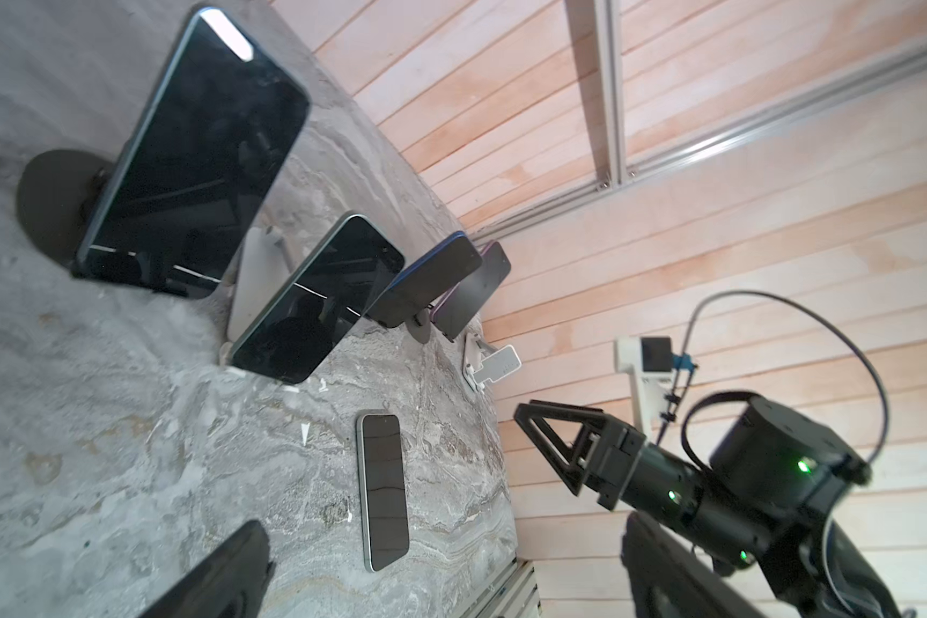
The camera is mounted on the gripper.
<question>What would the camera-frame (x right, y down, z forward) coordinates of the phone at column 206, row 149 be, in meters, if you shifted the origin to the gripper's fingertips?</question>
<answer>(-0.130, -0.144, 0.104)</answer>
